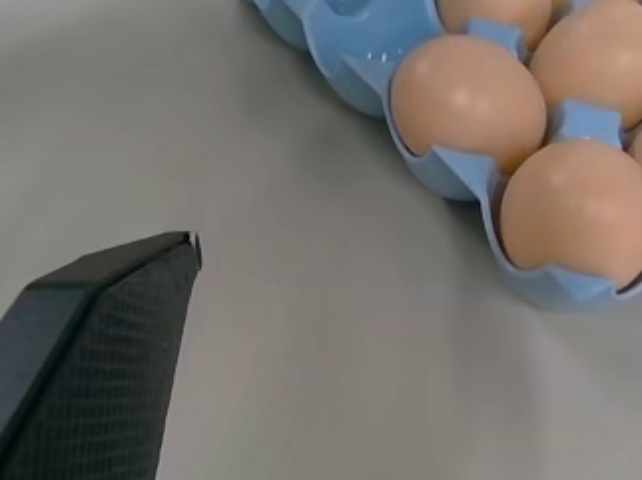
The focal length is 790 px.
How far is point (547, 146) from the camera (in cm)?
20.9
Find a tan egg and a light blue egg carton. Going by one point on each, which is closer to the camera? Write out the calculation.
Tan egg: pixel (577, 206), depth ~ 19.2 cm
Light blue egg carton: pixel (308, 12), depth ~ 25.0 cm
Comparison: 19.2 < 25.0
Answer: tan egg
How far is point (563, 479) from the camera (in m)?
0.178
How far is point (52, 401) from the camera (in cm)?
6.4
